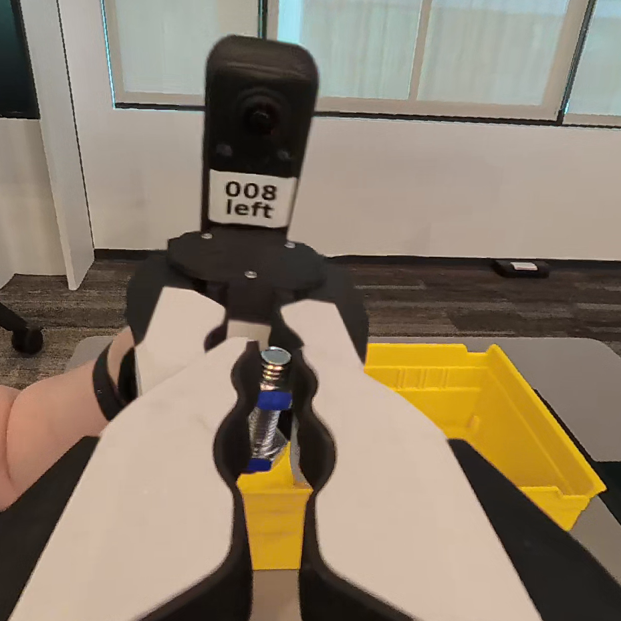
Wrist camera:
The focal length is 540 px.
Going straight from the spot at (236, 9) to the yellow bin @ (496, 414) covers 2.58 m.
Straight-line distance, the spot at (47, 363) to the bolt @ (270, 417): 2.08 m.
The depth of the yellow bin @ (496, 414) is 0.55 m.
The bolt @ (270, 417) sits 0.14 m from the camera.
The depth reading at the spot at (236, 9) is 2.63 m.
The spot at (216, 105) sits 0.22 m from the camera.
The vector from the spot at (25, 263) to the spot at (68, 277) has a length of 0.33 m.
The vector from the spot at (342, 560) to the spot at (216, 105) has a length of 0.19 m.
